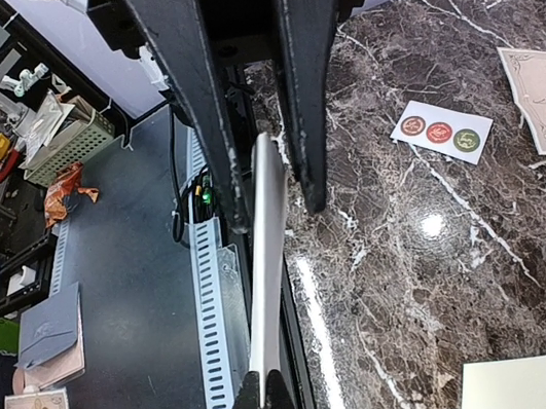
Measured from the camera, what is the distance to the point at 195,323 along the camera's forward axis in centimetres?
41.1

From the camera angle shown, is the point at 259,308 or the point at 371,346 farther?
the point at 371,346

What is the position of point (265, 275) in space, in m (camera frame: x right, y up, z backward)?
(-0.002, -0.018, -0.087)

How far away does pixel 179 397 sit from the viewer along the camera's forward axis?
0.369m

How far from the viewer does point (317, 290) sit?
0.366m

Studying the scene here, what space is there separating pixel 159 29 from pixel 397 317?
317 mm

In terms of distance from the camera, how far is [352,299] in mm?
344

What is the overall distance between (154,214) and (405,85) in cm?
42.5

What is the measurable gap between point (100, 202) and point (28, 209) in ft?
8.907

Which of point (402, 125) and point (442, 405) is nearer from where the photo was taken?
point (442, 405)

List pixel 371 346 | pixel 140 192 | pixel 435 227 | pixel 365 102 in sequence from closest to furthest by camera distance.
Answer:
pixel 371 346 < pixel 435 227 < pixel 365 102 < pixel 140 192

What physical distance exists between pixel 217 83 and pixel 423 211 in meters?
0.321

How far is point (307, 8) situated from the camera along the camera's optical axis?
0.265 ft

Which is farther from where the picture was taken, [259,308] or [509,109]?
[509,109]

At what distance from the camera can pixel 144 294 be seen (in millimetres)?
473

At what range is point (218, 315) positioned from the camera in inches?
15.77

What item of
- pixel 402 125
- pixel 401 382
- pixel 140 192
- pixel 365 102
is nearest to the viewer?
pixel 401 382

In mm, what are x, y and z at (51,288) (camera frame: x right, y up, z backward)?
(-439, -167, -594)

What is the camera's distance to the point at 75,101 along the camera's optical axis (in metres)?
0.734

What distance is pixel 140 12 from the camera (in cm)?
7.8

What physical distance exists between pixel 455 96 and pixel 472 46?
0.107 metres

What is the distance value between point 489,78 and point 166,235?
1.671 ft

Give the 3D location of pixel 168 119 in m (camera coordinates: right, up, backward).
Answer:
(-0.208, 0.169, -0.668)
